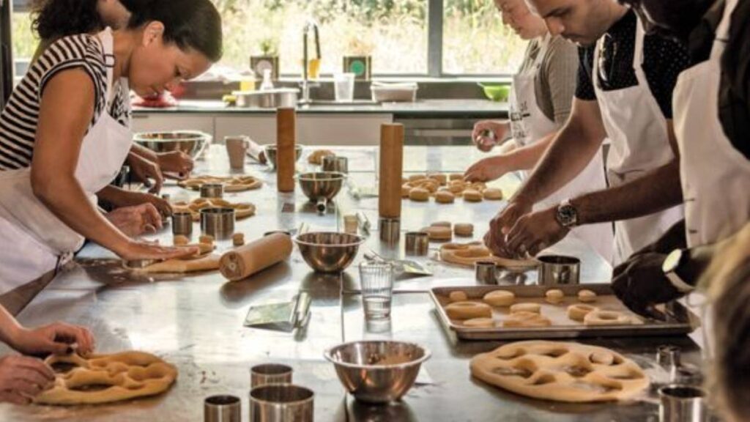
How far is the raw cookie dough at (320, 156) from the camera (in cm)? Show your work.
Edges: (309, 163), (329, 149)
Actual size ≈ 10.2 cm
Size in the image = √((329 − 309)² + (163 − 149)²) = 24 px
Focal length ≈ 1160 px
Depth = focal length × actual size / size in the image = 1160 × 10.2 / 24 = 493.0 cm
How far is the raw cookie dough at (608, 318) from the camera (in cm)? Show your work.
Edges: (583, 317), (632, 317)
Actual size ≈ 10.1 cm
Size in the image = 632 − 583 = 49 px
Depth = focal length × actual size / size in the image = 1160 × 10.1 / 49 = 239.1 cm
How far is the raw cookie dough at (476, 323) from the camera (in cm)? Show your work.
Edges: (462, 322), (494, 322)
Actual size ≈ 6.5 cm
Size in the image = 494 − 462 = 32 px
Depth = focal length × actual size / size in the image = 1160 × 6.5 / 32 = 235.6 cm
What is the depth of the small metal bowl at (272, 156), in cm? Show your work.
Edges: (263, 152), (302, 153)
Actual size ≈ 16.4 cm
Size in the image = √((302 − 263)² + (153 − 152)²) = 39 px
Depth = focal length × actual size / size in the image = 1160 × 16.4 / 39 = 487.8 cm
